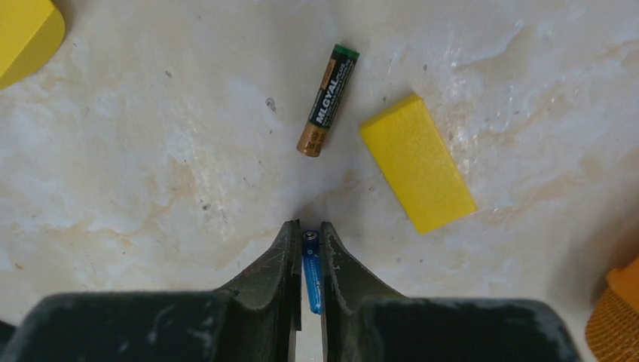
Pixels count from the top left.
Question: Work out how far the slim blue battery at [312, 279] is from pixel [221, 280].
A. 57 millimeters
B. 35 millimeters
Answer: A

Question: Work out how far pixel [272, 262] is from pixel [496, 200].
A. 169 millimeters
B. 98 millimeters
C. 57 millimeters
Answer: B

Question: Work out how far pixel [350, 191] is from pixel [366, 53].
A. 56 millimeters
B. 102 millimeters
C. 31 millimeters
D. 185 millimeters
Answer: A

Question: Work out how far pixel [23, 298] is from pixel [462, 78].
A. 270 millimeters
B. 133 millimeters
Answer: A

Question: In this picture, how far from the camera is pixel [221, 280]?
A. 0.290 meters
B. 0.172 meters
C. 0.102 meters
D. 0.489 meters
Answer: B

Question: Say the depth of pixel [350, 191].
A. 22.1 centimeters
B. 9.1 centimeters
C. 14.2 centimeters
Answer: C

